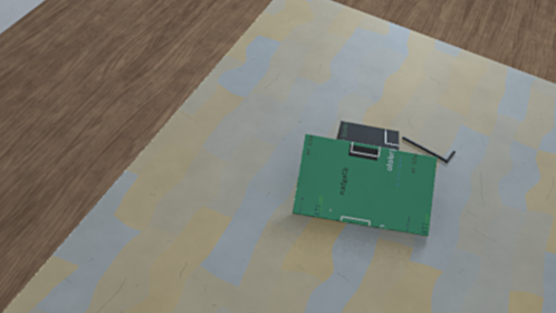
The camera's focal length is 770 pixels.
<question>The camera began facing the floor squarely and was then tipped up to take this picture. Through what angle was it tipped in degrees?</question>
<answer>46 deg</answer>
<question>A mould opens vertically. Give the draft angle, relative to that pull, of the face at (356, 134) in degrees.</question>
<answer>90 deg</answer>
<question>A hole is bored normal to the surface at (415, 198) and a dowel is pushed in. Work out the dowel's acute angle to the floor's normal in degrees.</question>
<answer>31 deg</answer>
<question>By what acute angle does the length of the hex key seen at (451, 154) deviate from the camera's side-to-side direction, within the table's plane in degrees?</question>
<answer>34 deg</answer>
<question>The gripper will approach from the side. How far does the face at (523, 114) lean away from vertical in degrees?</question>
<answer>90 deg</answer>
